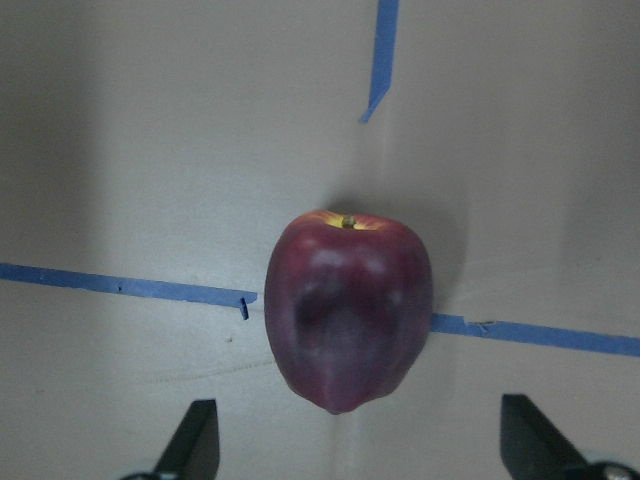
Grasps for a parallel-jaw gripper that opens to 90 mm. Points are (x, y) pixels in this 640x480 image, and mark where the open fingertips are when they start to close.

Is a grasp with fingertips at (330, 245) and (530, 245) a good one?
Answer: No

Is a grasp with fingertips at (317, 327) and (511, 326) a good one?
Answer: No

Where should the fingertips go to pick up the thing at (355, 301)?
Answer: [[252, 302], [446, 310]]

